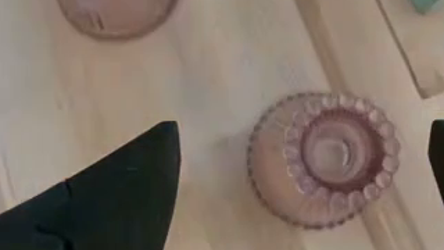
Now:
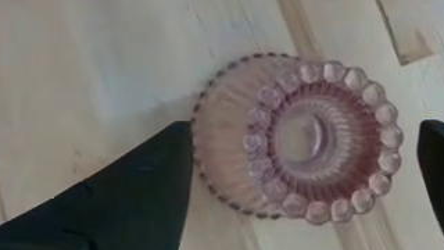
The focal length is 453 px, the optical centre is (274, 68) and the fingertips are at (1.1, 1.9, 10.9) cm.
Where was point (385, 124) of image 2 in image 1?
[386, 138]
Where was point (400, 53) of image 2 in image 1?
[420, 89]
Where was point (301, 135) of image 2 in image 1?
[333, 152]
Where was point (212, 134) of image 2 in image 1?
[264, 157]
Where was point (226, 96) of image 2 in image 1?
[275, 126]
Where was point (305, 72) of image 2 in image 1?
[326, 101]
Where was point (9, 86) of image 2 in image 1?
[109, 124]
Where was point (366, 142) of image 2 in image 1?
[374, 152]
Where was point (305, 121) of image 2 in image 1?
[334, 141]
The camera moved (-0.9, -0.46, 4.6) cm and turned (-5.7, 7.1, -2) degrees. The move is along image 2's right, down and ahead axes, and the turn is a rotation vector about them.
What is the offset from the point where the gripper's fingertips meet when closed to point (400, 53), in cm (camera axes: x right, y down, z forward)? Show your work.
In image 1: (420, 89)
Lens distortion: small
Without the rotation = (420, 89) rotated by (5.7, -7.1, 2) degrees = (360, 48)
Parallax in x = 360 - 400 = -40 px
Pixels from centre = 360 - 274 = 86 px
Depth = (focal length × move right - pixels from centre × move ahead) / parallax = (453 × (-0.9) - 86 × 4.6) / (-40) = (-407.7 - 395.6) / (-40) = -803.3 / (-40) = 20.1 cm
Right of the camera = (x - centre x) × depth / focal length = (400 - 274) × 20.1 / 453 = 5.6 cm
Down from the camera = (y - centre y) × depth / focal length = (53 - 68) × 20.1 / 453 = -0.7 cm
From the fingertips = (right, down, depth) - fingertips = (5.6, -0.7, 20.1) - (1.1, 1.9, 10.9) = (4.5, -2.6, 9.2) cm
If I closed now, would that point be between the fingertips? no
